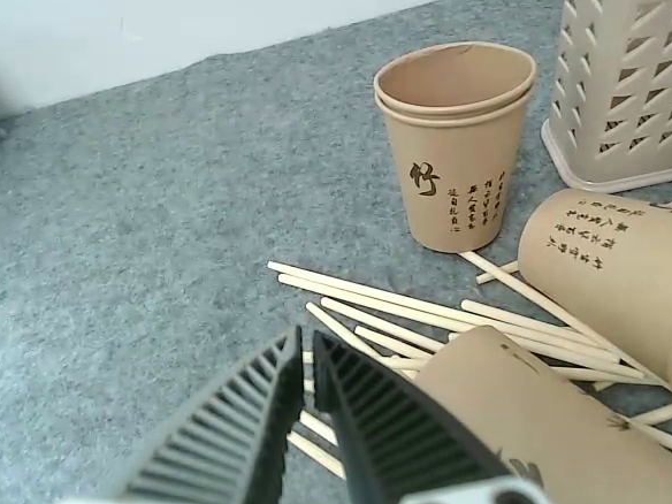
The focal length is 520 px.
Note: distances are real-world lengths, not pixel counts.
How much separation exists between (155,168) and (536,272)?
11.67 inches

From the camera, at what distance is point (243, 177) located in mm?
380

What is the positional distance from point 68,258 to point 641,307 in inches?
13.78

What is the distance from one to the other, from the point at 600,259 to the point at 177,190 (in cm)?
29.1

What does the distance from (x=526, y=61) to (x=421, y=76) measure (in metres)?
0.056

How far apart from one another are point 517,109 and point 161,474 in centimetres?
20.4

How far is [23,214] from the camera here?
410 millimetres

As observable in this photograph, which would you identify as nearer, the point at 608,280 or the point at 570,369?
the point at 608,280

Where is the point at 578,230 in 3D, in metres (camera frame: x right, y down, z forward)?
(0.104, -0.009, 0.223)

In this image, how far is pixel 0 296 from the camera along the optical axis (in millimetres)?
361

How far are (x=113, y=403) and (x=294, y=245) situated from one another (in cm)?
13.7

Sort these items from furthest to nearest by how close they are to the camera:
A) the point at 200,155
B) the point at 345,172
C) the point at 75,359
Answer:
the point at 200,155
the point at 345,172
the point at 75,359

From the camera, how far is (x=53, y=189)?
421mm

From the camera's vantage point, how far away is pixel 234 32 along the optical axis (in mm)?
474

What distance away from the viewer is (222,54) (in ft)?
1.598

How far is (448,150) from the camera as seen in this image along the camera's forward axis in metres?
0.236

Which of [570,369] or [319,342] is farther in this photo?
[570,369]

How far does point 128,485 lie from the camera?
0.082 meters

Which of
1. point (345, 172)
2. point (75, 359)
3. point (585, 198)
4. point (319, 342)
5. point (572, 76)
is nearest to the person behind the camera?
point (319, 342)

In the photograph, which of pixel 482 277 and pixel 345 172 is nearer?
pixel 482 277

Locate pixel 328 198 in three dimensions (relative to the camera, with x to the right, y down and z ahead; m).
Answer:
(-0.005, -0.036, 0.350)

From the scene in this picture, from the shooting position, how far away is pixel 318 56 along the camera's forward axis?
1.496 feet

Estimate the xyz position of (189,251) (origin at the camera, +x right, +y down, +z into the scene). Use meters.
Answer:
(-0.097, 0.000, 0.347)
